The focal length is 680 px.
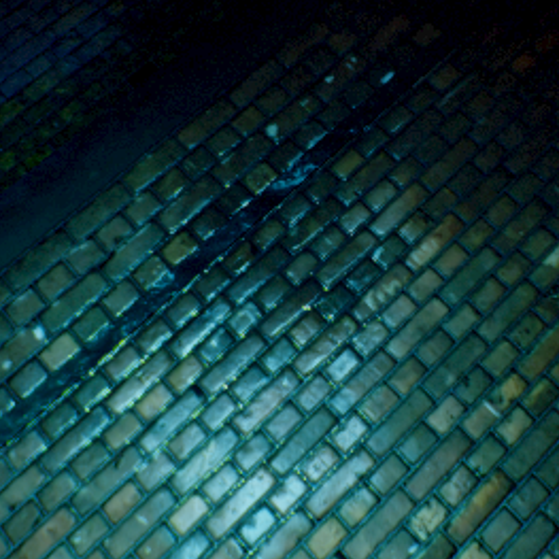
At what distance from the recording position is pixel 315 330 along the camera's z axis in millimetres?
2513

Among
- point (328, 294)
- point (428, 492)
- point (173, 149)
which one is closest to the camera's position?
point (428, 492)

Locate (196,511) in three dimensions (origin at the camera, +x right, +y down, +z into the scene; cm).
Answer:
(-26, 77, 242)

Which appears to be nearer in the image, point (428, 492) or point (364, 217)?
point (428, 492)

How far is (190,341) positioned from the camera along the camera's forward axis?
2.58m

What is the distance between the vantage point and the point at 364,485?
7.71 ft

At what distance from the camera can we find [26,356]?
2658 mm

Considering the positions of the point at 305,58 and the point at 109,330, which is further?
the point at 305,58

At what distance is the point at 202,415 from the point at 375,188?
1.06 metres

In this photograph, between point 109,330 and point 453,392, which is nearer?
point 453,392

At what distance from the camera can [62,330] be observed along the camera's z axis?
8.74 feet

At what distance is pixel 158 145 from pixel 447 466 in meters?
1.67

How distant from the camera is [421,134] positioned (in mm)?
2648

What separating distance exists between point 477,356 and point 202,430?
1002 mm

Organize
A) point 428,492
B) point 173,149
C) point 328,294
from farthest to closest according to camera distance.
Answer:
point 173,149 > point 328,294 > point 428,492

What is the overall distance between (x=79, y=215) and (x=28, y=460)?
2.99 feet

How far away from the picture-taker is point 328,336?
2500 mm

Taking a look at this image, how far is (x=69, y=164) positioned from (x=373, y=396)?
4.98 feet

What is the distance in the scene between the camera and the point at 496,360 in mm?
2383

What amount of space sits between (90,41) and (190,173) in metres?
0.81

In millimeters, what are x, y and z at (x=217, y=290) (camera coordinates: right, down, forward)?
(-216, 30, 2613)

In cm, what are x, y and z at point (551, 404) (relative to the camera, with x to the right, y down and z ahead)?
(95, 43, 232)

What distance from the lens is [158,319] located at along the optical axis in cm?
262
